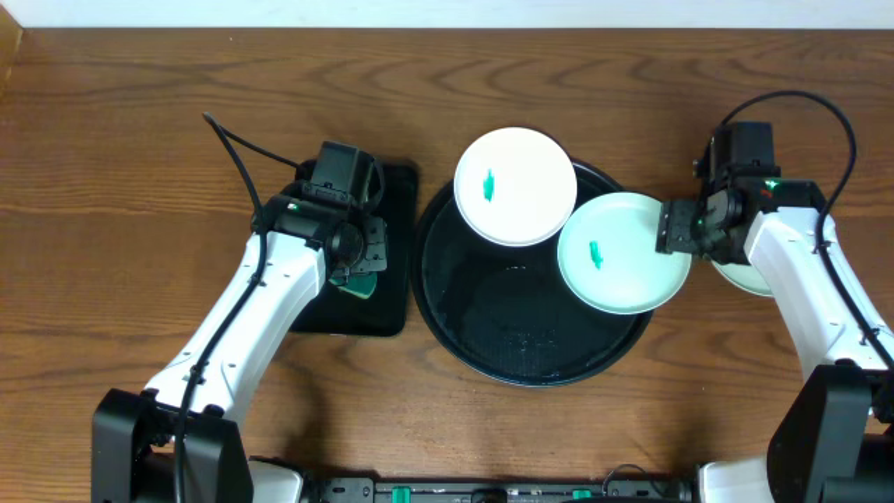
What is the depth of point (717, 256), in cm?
76.1
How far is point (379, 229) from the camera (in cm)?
74.9
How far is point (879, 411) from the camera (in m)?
0.465
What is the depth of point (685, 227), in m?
0.769
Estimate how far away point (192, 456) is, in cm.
40.7
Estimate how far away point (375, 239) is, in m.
0.749
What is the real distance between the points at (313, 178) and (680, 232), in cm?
43.9
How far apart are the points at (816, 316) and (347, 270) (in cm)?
47.8
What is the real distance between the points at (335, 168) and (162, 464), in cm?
30.7
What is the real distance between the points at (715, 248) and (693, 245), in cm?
4.1
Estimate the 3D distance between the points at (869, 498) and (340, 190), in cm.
49.6
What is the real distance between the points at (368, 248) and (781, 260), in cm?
43.0
